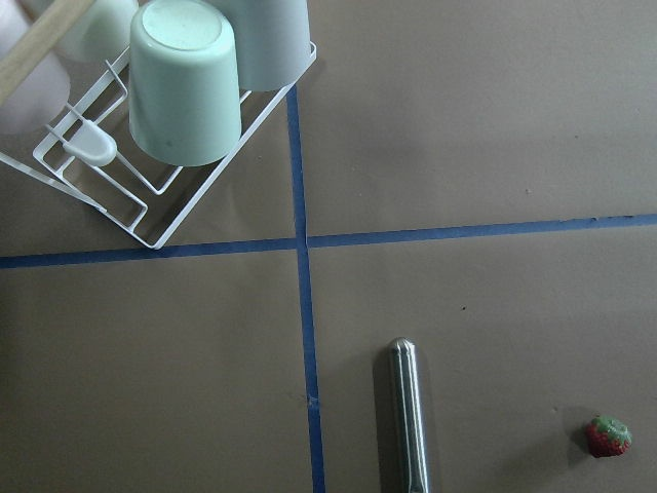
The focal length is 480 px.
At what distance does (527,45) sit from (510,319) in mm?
256

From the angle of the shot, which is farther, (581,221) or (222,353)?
(581,221)

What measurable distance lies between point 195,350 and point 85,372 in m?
0.090

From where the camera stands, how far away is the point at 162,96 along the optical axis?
0.921 ft

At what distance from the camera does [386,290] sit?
0.413 meters

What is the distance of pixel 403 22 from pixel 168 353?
36.3 centimetres

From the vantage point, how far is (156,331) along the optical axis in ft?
1.307

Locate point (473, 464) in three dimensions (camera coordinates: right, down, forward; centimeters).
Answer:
(12.1, 18.0, 39.9)

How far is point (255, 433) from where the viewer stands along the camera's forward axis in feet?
1.289

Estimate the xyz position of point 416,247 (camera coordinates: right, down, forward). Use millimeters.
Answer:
(77, -2, 419)

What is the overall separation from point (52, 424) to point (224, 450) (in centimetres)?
14.0

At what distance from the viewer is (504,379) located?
409mm

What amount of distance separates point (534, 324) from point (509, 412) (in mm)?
78

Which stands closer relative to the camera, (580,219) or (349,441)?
(349,441)

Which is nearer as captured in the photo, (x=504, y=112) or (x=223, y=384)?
(x=223, y=384)

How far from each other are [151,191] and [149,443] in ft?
0.685

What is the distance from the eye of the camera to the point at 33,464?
0.381 m

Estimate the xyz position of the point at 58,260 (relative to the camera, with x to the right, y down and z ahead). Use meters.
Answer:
(-0.228, 0.009, 0.401)

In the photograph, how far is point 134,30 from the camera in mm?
263

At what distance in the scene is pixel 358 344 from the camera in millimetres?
406

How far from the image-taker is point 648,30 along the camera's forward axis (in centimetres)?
45.5
